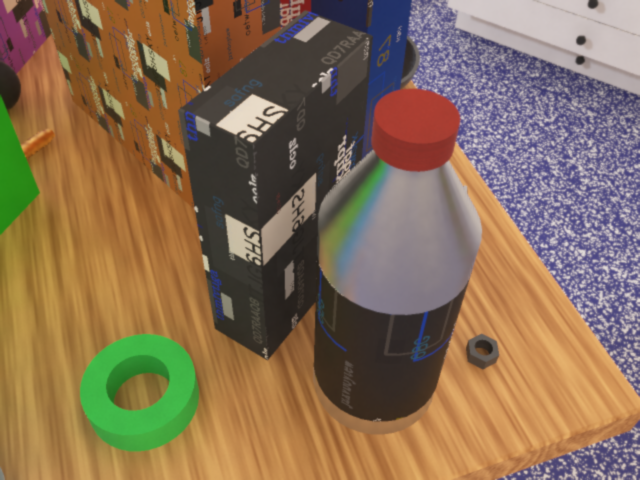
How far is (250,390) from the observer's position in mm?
372

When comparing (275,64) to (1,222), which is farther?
(1,222)

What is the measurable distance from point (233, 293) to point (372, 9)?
171 millimetres

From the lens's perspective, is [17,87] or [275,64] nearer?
[275,64]

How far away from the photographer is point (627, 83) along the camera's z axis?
2.044 meters

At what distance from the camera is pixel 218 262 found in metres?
0.340

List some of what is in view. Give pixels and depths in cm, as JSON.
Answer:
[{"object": "nut", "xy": [483, 344], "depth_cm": 38.9}, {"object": "box", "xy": [273, 171], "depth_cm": 28.7}]

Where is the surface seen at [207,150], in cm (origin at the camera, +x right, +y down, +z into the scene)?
(-4.6, -3.7, 28.2)

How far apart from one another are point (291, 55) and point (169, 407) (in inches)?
7.12

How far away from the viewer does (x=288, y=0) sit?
0.550 m

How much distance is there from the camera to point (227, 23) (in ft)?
1.115

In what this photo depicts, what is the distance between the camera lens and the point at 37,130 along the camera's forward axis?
50.6cm

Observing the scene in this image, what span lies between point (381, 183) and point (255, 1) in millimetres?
147

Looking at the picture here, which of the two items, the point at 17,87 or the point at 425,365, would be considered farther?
the point at 17,87

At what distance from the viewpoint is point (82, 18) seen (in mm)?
427

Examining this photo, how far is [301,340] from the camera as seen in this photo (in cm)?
39.3

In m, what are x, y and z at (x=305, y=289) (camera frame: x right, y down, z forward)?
(-0.008, 0.028, 0.385)

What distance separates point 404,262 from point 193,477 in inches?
6.54
